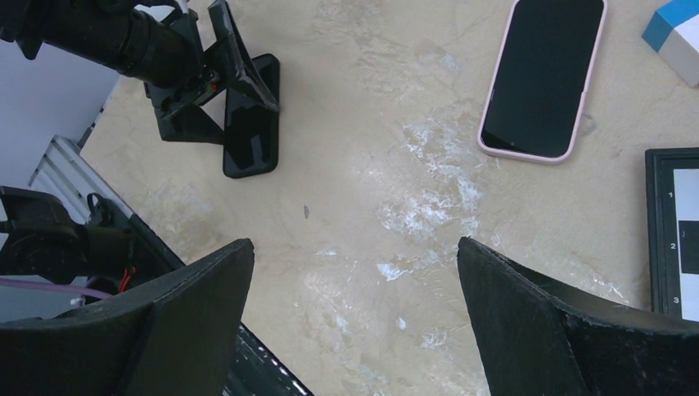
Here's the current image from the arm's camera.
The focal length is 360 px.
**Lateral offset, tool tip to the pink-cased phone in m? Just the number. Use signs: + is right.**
0.127

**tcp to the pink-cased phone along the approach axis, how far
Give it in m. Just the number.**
0.158

